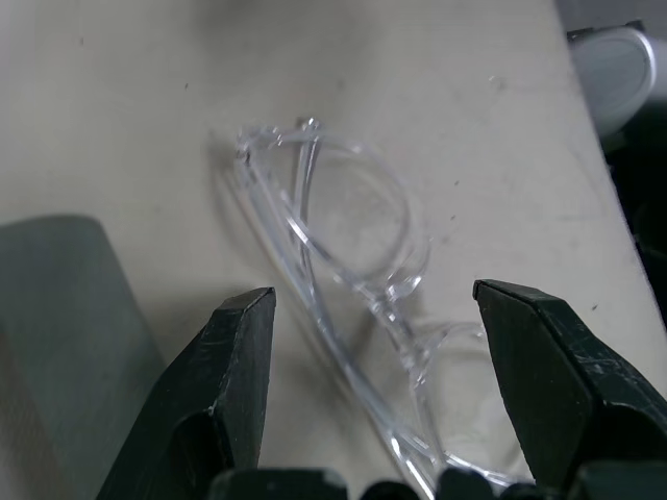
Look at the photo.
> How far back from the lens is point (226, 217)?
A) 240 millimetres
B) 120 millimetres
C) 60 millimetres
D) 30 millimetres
B
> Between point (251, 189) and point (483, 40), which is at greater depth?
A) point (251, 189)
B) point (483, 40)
B
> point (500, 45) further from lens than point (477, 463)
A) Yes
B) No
A
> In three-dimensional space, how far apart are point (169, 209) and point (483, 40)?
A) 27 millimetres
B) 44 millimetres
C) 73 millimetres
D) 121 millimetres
D
